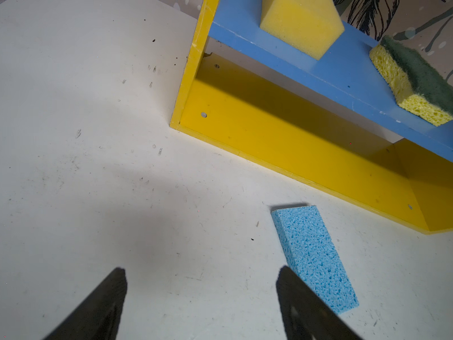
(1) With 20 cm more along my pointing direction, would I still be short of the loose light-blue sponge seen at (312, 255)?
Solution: No
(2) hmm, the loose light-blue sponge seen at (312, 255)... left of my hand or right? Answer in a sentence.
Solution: Measured against the claw, the loose light-blue sponge seen at (312, 255) lies right.
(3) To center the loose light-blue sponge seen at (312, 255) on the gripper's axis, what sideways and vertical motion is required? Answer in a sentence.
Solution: Aligning the claw with the loose light-blue sponge seen at (312, 255) in the gripper's frame takes 14.4 cm to the right and 12.0 cm down.
